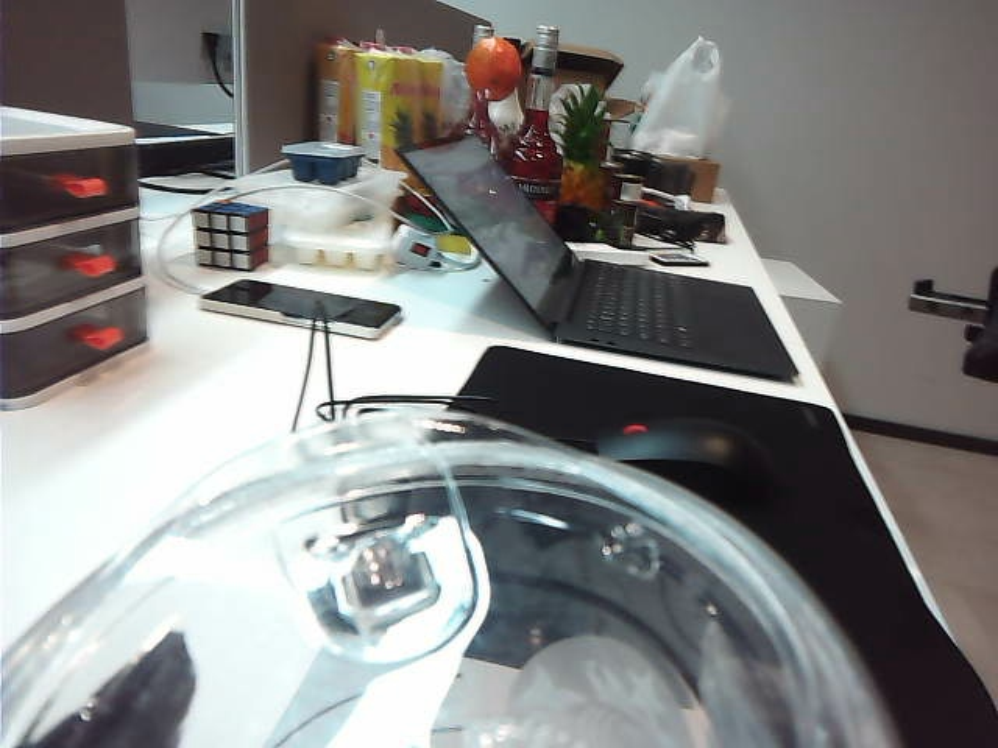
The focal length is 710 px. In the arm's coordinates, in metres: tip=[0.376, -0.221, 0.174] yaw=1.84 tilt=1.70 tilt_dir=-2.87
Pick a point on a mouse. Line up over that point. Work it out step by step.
Mouse: pixel (686, 455)
Where the gripper would land: below the picture
Error right in the picture ~ 0.118 m
Error up in the picture ~ 0.300 m
Picture right, in the arm's axes = (cos(yaw), sin(yaw)) = (cos(1.84), sin(1.84)) = (-0.266, 0.964)
Picture up, in the arm's axes = (-sin(yaw), cos(yaw)) = (-0.964, -0.266)
Move = error right * picture right + error up * picture up = 0.118 * (-0.266, 0.964) + 0.300 * (-0.964, -0.266) = (-0.321, 0.034) m
Goal = tip + move = (0.376, -0.221) + (-0.321, 0.034) = (0.055, -0.187) m
Distance to move = sqrt((-0.321)**2 + 0.034**2) = 0.323 m
Lined up before the move (within 0.02 m)? 0.323 >= 0.02, so no
